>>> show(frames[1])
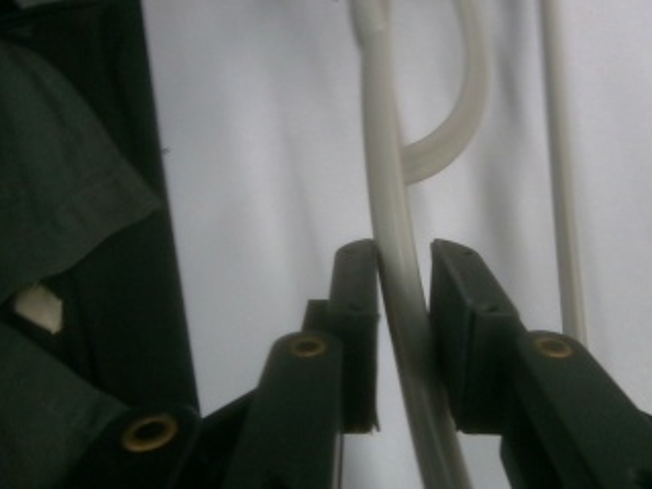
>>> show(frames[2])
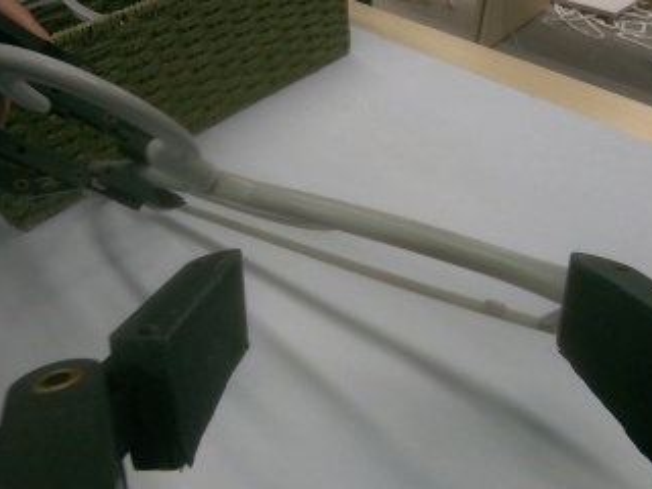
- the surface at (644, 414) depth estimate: 3 inches
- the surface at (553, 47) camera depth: 71 inches
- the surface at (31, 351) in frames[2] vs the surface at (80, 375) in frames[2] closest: the surface at (80, 375) in frames[2]
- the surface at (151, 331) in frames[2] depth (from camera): 3 inches
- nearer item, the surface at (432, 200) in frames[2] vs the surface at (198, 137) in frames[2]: the surface at (432, 200) in frames[2]
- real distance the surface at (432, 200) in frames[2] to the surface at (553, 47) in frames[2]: 74 inches
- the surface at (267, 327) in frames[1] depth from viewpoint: 8 inches
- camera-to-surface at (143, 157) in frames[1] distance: 12 inches
